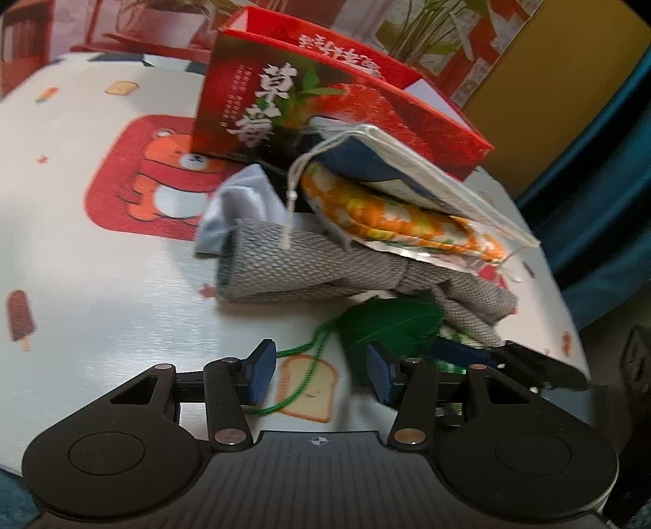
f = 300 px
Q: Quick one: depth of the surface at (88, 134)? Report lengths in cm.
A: 19.9cm.
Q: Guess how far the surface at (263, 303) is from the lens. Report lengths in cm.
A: 18.7cm.
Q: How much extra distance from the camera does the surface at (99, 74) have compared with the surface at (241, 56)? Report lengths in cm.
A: 9.1cm.
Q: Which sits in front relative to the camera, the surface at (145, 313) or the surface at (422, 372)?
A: The surface at (422, 372).
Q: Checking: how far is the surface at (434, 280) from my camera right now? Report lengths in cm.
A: 23.0cm.
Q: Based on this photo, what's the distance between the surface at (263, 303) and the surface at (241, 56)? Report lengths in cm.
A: 18.3cm.
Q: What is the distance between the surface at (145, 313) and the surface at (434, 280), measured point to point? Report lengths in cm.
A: 20.6cm.
